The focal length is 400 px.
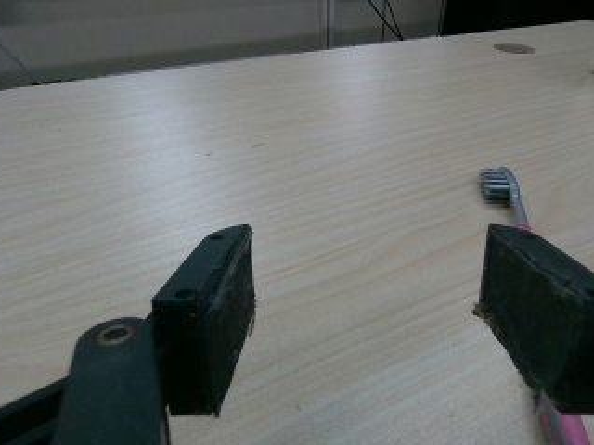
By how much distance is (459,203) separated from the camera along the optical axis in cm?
21.4

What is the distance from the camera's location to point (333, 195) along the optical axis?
0.222 metres

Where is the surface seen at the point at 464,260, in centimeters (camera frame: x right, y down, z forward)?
(7.7, 1.7, 17.8)

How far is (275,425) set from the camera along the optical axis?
0.406 ft

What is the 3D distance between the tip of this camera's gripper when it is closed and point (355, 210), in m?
0.100

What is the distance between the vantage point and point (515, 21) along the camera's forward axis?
3.880ft

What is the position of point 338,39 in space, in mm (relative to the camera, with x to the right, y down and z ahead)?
(166, -715, 1564)

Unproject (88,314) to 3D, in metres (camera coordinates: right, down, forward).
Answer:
(-0.079, 0.035, 0.161)

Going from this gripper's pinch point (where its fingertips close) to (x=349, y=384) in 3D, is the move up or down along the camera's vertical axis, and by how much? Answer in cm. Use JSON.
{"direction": "down", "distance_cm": 4.7}

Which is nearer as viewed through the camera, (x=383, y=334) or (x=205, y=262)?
(x=205, y=262)

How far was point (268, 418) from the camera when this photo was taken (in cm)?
12.6

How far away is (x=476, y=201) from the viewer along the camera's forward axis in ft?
0.706

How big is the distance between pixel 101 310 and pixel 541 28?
667mm

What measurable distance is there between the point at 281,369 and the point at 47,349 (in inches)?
3.26

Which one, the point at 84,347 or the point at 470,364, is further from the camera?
the point at 470,364

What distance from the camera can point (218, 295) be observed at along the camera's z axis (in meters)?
0.075

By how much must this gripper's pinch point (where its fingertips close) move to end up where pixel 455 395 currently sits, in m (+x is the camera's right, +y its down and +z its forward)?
(0.032, 0.050, 0.016)

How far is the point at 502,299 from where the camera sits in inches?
3.40

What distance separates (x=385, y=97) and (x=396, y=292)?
224 millimetres

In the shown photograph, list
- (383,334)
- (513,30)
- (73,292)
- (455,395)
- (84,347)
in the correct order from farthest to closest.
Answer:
(513,30)
(73,292)
(383,334)
(455,395)
(84,347)

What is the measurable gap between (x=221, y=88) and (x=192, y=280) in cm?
31.3

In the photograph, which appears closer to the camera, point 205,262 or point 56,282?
point 205,262

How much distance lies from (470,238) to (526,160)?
101mm

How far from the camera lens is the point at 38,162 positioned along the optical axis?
25.7 cm

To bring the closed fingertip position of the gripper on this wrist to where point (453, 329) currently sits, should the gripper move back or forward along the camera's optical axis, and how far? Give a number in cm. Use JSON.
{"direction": "forward", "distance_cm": 3.7}

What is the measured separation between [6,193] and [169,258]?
112 mm

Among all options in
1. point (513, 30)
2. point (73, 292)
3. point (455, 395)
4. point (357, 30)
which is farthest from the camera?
point (357, 30)
